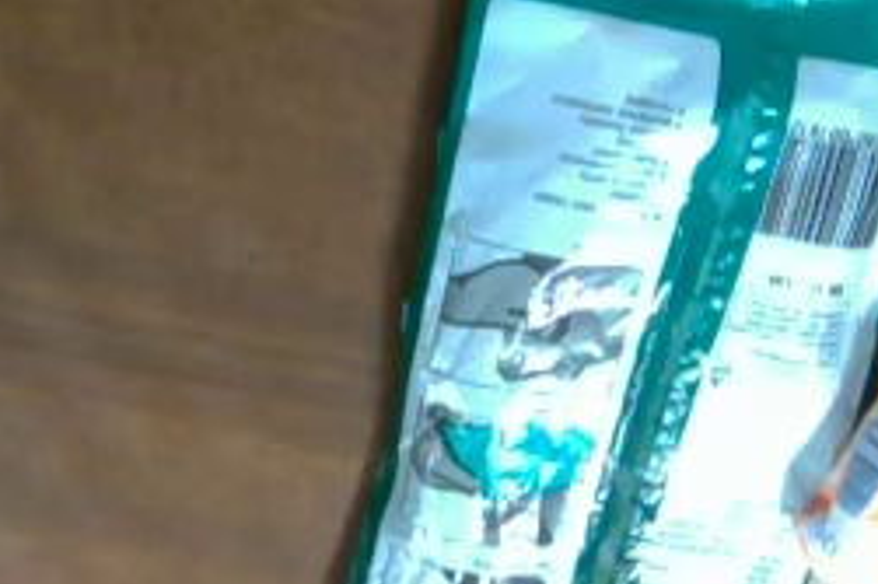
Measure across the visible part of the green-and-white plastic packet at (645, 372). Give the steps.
Real span ≈ 12.6 cm
Edges: (408, 322), (853, 417)
Apparent span = √((853 - 408)² + (417 - 322)²) = 455 px
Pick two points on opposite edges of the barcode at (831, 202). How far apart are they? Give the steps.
Real span ≈ 3.0 cm
Edges: (821, 243), (849, 131)
Apparent span = √((849 - 821)² + (243 - 131)²) = 115 px
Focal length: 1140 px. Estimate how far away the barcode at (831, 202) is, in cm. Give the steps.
Depth = focal length · real span / apparent span = 1140 · 3.0 / 115 = 29.7 cm
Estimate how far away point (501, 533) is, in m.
0.311
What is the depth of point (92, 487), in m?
0.322
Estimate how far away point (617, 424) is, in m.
0.306
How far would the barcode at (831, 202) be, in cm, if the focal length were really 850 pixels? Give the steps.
Depth = focal length · real span / apparent span = 850 · 3.0 / 115 = 22.2 cm
